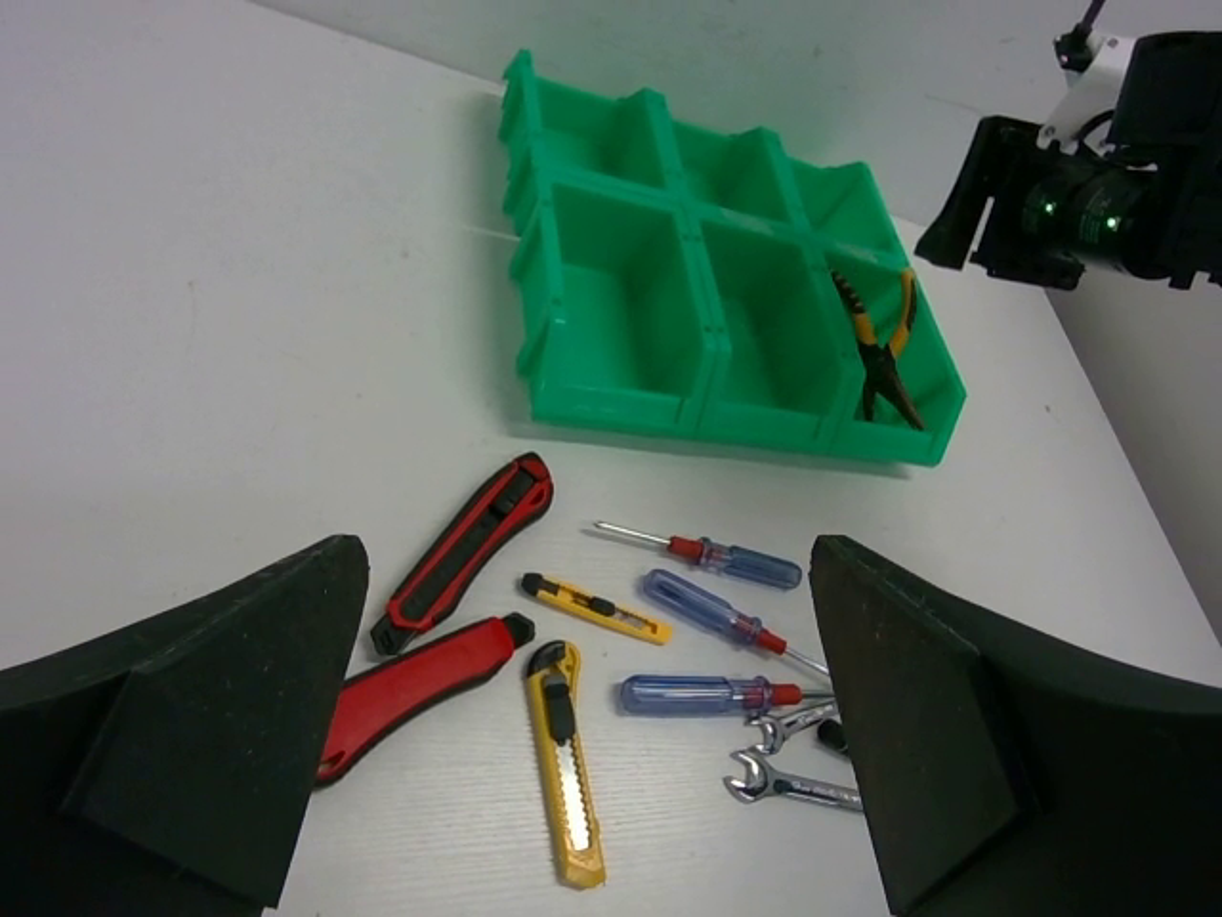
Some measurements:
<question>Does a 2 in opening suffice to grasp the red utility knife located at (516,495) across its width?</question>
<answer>yes</answer>
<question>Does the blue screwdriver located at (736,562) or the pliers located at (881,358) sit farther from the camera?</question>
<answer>pliers</answer>
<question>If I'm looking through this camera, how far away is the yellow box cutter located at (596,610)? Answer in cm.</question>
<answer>45.2</answer>
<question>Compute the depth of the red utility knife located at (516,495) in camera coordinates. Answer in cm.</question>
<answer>45.7</answer>
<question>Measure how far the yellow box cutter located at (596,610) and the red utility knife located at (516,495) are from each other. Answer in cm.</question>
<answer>8.5</answer>
